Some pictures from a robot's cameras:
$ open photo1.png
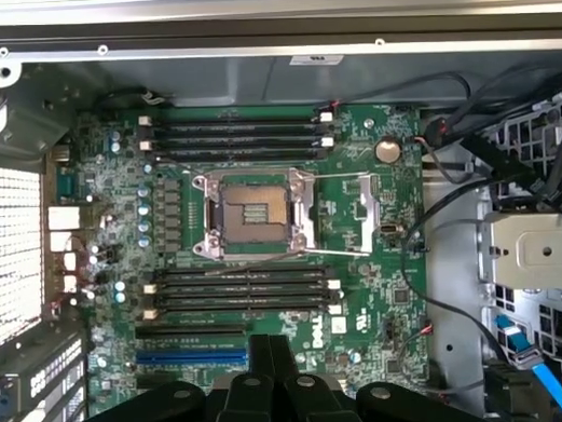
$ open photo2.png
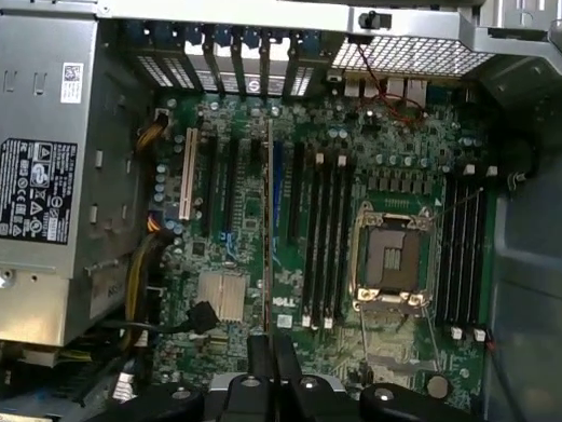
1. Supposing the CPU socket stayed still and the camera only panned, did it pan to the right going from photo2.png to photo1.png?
Yes.
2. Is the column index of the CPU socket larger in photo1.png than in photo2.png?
No.
